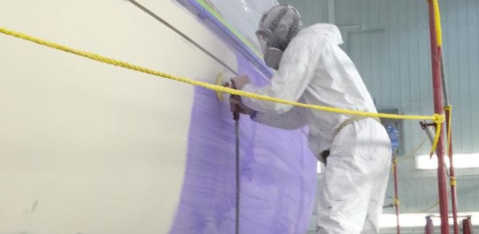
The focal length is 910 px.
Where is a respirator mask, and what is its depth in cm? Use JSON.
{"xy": [277, 32], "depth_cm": 404.6}
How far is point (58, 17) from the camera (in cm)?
299.7
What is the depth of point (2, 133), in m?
2.849
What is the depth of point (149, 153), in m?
3.440
